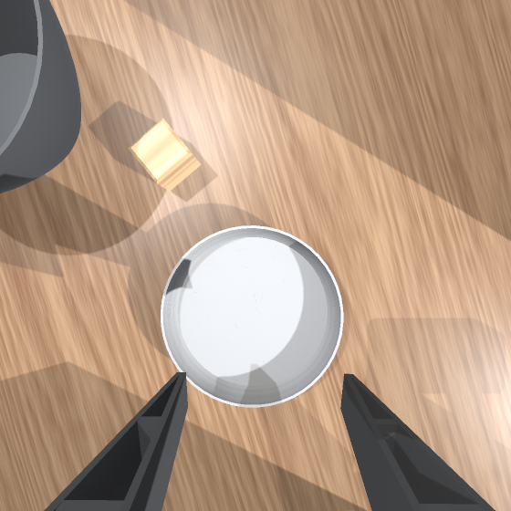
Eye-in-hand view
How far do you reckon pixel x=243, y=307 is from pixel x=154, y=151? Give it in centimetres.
8
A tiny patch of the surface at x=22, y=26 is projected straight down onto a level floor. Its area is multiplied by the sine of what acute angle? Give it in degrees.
29
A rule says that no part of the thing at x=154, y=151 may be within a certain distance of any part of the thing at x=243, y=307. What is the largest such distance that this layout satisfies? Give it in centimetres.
3
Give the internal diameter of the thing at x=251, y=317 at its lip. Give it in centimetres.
8
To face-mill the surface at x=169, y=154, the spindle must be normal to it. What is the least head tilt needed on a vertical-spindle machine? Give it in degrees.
0
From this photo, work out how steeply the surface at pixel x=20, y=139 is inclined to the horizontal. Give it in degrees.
83
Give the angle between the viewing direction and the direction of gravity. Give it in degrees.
3
